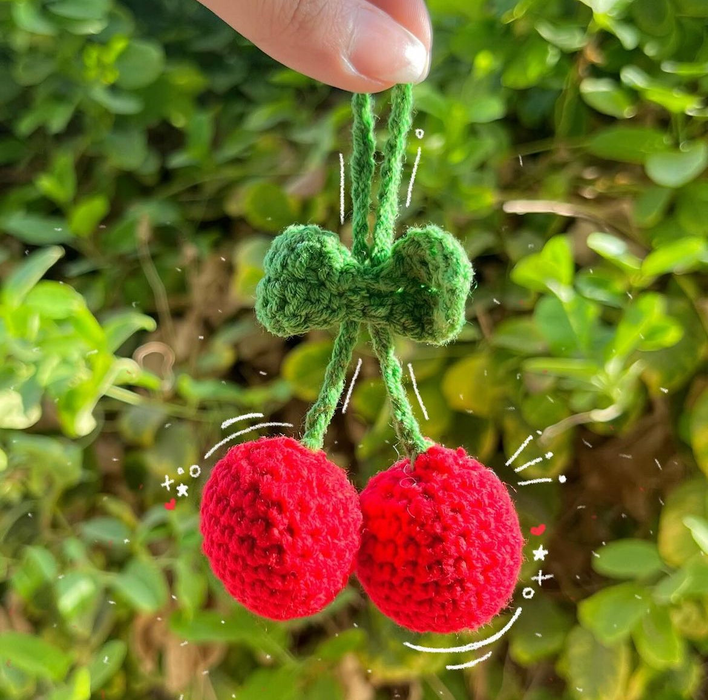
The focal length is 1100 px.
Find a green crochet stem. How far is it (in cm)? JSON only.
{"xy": [373, 257], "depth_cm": 22.0}
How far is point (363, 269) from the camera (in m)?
0.21
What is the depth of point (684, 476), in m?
0.34
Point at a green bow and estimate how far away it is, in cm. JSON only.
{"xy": [366, 287], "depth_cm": 21.2}
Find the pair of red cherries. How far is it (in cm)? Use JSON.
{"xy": [367, 536], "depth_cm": 22.9}
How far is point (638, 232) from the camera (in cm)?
33.6
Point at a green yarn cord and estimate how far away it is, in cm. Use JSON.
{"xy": [369, 280], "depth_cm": 21.3}
